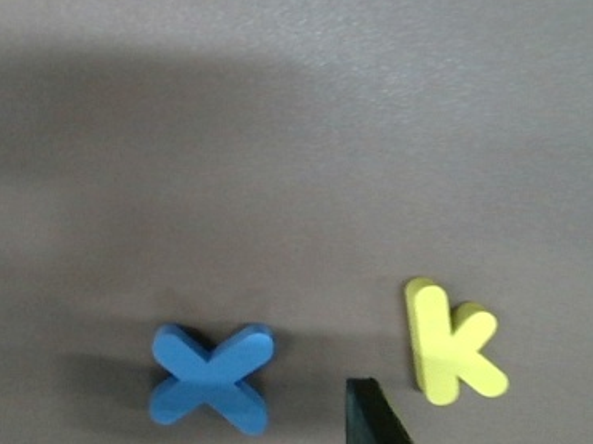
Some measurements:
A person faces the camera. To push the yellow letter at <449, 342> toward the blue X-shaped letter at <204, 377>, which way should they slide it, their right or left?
Right
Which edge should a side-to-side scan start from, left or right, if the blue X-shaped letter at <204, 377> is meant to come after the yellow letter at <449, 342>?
Right
